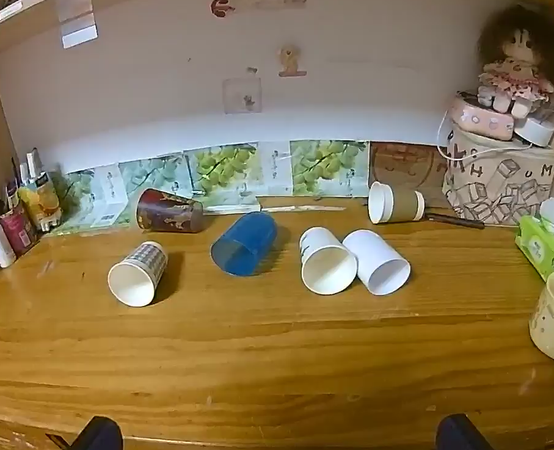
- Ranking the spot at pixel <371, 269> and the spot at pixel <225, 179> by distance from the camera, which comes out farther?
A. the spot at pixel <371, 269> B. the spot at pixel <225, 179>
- B.
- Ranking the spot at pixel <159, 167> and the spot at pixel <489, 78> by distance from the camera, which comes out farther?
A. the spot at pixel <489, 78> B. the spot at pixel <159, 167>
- B.
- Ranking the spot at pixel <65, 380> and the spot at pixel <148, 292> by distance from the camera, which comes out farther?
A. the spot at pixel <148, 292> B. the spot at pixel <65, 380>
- A.
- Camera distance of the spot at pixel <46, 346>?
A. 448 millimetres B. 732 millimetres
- A.
